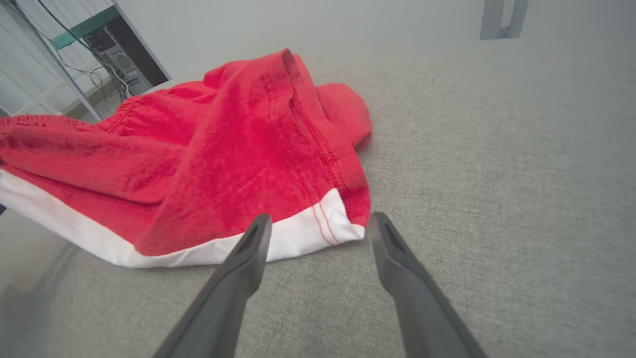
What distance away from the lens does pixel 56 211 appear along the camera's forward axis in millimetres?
156

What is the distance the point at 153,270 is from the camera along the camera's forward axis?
0.162 meters

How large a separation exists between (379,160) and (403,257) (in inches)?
3.52

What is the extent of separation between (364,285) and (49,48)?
1.554 m

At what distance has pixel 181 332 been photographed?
2.18 inches

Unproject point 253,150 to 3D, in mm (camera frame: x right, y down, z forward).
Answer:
(-40, -17, 154)

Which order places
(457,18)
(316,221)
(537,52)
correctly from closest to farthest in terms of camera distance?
(316,221)
(537,52)
(457,18)

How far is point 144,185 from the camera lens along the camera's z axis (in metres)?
0.161

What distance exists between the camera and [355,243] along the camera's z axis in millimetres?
128

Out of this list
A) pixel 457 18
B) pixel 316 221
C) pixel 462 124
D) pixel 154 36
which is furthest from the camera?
pixel 154 36

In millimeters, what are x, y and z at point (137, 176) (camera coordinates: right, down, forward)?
(-119, -1, 160)

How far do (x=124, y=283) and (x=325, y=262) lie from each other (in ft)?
0.483

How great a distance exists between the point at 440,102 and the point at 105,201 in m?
0.249

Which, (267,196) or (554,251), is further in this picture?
(267,196)

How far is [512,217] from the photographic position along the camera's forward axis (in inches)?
4.39

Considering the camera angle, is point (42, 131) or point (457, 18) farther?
point (457, 18)

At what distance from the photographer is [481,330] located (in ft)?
0.295

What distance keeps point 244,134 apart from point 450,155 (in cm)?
12.8

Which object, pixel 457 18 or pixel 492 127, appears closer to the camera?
pixel 492 127

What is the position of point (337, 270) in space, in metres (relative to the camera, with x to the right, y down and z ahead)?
(0.010, 0.046, 0.122)

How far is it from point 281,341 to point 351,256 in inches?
1.98

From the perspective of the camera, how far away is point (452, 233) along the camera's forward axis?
0.115m

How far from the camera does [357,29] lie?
0.535 m
